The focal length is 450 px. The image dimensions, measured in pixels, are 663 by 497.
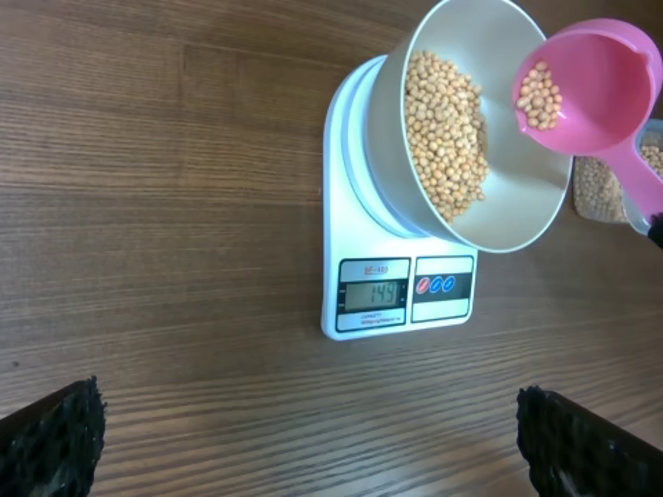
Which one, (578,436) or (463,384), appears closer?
(578,436)

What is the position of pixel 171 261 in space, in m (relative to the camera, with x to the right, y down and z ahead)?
(-0.102, 0.008, 0.283)

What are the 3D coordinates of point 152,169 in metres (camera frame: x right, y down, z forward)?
(-0.112, -0.050, 0.277)

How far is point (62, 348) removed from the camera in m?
0.252

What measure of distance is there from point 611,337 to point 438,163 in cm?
38.8

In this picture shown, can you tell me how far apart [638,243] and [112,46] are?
627 mm

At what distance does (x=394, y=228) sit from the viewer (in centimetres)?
33.3

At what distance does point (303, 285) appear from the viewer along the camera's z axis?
33.2cm

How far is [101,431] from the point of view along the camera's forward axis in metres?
0.095

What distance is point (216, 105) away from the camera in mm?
297

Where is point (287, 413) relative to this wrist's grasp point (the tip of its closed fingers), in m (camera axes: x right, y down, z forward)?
(-0.029, 0.086, 0.230)

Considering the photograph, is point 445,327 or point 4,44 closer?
point 4,44

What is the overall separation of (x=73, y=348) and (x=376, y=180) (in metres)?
0.213

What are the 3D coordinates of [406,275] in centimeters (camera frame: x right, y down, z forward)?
(5.9, 2.1, 35.7)

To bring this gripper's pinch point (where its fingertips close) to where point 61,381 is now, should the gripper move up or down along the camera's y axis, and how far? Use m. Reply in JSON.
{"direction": "down", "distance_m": 0.043}

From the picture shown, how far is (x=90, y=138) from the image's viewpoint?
0.259m

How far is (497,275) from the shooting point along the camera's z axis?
44.2 centimetres

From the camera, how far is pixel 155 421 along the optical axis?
27.8cm

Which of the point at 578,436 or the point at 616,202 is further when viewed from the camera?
the point at 616,202

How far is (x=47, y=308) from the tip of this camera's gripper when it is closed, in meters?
0.220

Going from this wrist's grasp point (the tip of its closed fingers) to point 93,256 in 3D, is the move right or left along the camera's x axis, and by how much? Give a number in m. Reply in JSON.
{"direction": "left", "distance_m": 0.137}

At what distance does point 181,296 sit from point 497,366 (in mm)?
316

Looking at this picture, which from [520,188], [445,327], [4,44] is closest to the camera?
[4,44]

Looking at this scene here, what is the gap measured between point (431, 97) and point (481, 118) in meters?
0.064

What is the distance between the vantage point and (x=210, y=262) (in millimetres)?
296

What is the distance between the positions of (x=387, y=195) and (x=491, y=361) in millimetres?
233

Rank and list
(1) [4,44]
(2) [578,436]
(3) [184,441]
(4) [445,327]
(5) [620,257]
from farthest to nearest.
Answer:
(5) [620,257]
(4) [445,327]
(3) [184,441]
(1) [4,44]
(2) [578,436]
